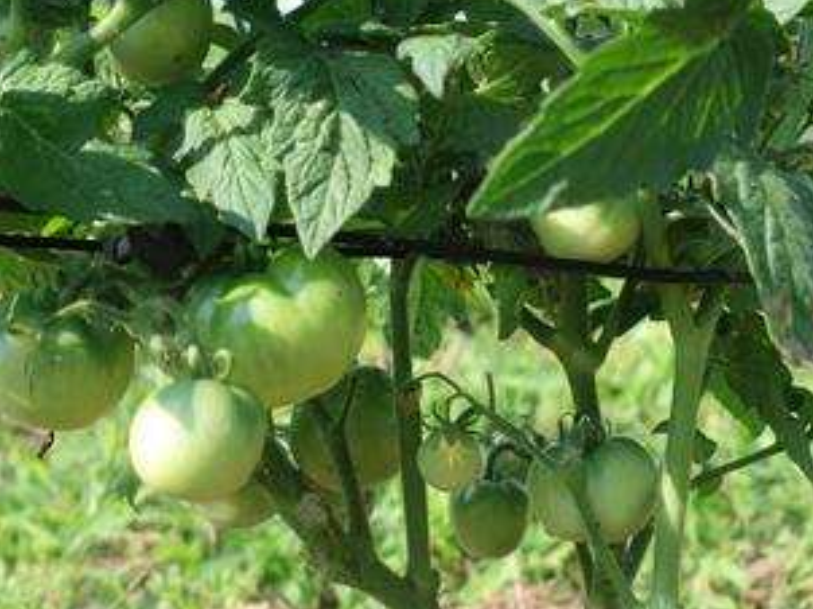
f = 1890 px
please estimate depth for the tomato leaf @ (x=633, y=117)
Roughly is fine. 565 millimeters, roughly.
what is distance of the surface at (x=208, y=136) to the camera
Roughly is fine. Looks like 662 millimeters.
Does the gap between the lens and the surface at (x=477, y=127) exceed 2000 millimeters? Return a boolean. false
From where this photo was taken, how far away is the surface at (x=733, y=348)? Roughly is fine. Estimated at 822 millimeters.
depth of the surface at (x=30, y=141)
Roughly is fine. Approximately 652 millimeters.
